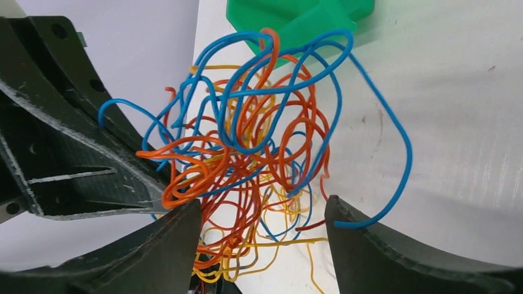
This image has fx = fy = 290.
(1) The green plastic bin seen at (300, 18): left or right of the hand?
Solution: Right
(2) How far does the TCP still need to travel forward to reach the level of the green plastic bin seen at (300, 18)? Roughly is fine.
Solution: 15 centimetres
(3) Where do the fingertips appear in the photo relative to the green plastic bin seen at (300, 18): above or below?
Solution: Below
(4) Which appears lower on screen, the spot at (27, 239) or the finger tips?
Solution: The spot at (27, 239)
